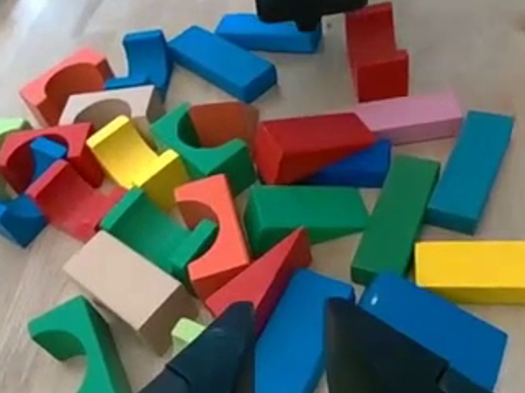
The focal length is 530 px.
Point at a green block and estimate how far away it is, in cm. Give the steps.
Location: (394, 220)
Edges: (371, 214), (419, 230)
Span in the image = √((419 - 371)² + (230 - 214)²) = 51 px
Actual span ≈ 2.4 cm
Depth = focal length × actual span / span in the image = 530 × 2.4 / 51 = 24.9 cm
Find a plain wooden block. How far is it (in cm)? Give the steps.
Location: (133, 290)
Edges: (111, 313), (152, 264)
Span in the image = √((152 - 111)² + (313 - 264)²) = 64 px
Actual span ≈ 3.0 cm
Depth = focal length × actual span / span in the image = 530 × 3.0 / 64 = 24.8 cm
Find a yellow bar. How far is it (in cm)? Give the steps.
Location: (483, 272)
Edges: (509, 241), (509, 303)
Span in the image = 303 - 241 = 62 px
Actual span ≈ 2.8 cm
Depth = focal length × actual span / span in the image = 530 × 2.8 / 62 = 23.9 cm
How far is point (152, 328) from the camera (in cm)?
24.3
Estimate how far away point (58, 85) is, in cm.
37.4
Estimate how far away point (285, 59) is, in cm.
37.4
